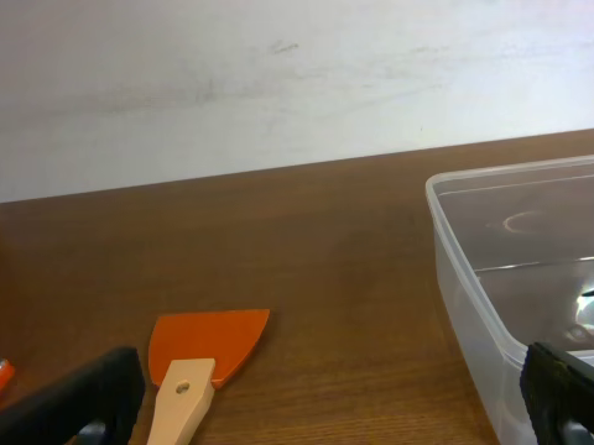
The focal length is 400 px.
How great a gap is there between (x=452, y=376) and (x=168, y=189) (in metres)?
0.486

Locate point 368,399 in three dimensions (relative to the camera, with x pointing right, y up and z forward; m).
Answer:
(0.048, -0.120, 0.267)

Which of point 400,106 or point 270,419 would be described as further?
point 400,106

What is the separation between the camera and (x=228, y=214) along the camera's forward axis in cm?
52.4

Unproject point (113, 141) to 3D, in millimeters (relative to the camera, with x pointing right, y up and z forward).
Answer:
(-270, 120, 621)

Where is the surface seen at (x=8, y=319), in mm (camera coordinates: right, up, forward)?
(-280, -95, 417)

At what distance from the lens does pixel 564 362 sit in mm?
75

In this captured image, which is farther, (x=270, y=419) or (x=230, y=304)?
(x=230, y=304)

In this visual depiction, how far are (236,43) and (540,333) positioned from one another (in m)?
0.489

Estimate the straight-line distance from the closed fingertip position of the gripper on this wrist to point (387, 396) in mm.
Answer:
199

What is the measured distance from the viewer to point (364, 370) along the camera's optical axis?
288mm

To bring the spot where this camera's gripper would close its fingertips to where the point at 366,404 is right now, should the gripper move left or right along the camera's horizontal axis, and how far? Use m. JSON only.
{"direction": "right", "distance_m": 0.039}

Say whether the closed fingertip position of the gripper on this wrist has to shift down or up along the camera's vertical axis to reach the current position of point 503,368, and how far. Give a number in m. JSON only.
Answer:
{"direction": "down", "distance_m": 0.036}

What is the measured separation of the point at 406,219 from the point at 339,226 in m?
0.076

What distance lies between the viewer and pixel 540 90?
54.8 cm

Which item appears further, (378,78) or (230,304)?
(378,78)

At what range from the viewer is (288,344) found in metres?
0.322

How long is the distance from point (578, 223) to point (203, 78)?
19.18 inches

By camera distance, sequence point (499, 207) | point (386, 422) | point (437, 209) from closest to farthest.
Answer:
point (386, 422) → point (437, 209) → point (499, 207)

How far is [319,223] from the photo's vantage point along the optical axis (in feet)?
1.541

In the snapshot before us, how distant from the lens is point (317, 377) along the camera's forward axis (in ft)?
0.953

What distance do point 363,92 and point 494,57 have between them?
187 mm

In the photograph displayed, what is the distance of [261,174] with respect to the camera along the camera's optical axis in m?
0.616

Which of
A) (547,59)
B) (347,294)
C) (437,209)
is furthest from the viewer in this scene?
(547,59)

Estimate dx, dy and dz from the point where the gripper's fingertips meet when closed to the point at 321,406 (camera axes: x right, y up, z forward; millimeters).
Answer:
(8, -90, 176)

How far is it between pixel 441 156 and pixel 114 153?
48.6cm

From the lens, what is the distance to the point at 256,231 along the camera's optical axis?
0.477 meters
